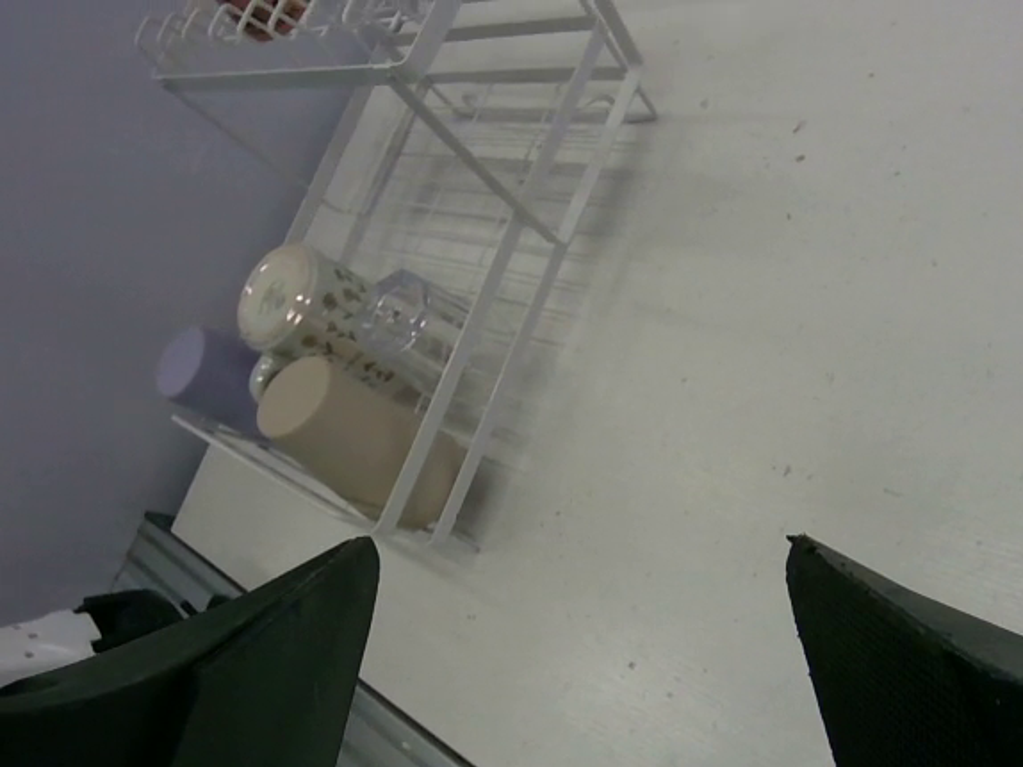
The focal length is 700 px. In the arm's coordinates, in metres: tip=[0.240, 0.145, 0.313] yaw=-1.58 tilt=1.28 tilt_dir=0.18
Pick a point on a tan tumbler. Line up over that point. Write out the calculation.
Tan tumbler: at (350, 436)
Spot straight below the gripper: (860, 627)
Gap right in the image ≈ -0.262 m
Gap up in the image ≈ 0.117 m
Image right, in the arm's axes = (cos(yaw), sin(yaw)) = (cos(-1.58), sin(-1.58)) = (-0.009, -1.000)
Image up, in the arm's axes = (-sin(yaw), cos(yaw)) = (1.000, -0.009)
Move = gap right × image right + gap up × image up = -0.262 × (-0.009, -1.000) + 0.117 × (1.000, -0.009) = (0.119, 0.261) m
Goal = tip + move = (0.240, 0.145) + (0.119, 0.261) = (0.359, 0.406) m
Distance to move = √(0.119² + 0.261²) = 0.287 m
Lined up to begin with (within 0.02 m)? 0.287 ≥ 0.02, so no
